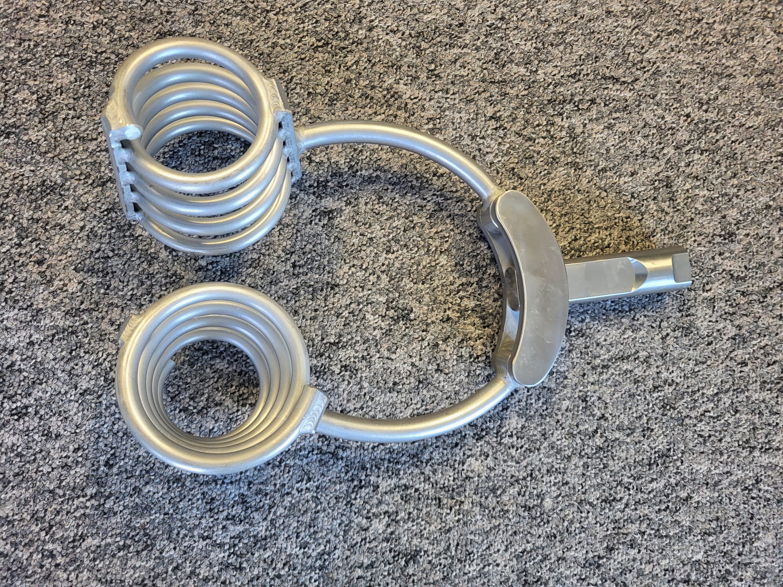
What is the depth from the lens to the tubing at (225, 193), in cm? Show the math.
Opposite edges: (201, 39), (201, 254)
True span parallel to the image plane ≈ 11.1 cm
Apparent span = 254 - 39 = 215 px
Focal length ≈ 590 px
Depth = focal length * true span / apparent span = 590 * 11.1 / 215 = 30.5 cm
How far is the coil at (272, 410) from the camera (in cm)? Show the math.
Opposite edges: (117, 397), (327, 398)
True span parallel to the image plane ≈ 13.7 cm
Apparent span = sqrt((327 - 117)^2 + (398 - 397)^2) = 210 px
Depth = focal length * true span / apparent span = 590 * 13.7 / 210 = 38.5 cm
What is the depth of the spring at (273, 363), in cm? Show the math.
Opposite edges: (117, 398), (327, 400)
True span parallel to the image plane ≈ 13.7 cm
Apparent span = sqrt((327 - 117)^2 + (400 - 398)^2) = 210 px
Depth = focal length * true span / apparent span = 590 * 13.7 / 210 = 38.5 cm
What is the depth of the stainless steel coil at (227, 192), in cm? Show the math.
Opposite edges: (200, 39), (201, 254)
True span parallel to the image plane ≈ 11.1 cm
Apparent span = sqrt((201 - 200)^2 + (254 - 39)^2) = 215 px
Depth = focal length * true span / apparent span = 590 * 11.1 / 215 = 30.5 cm
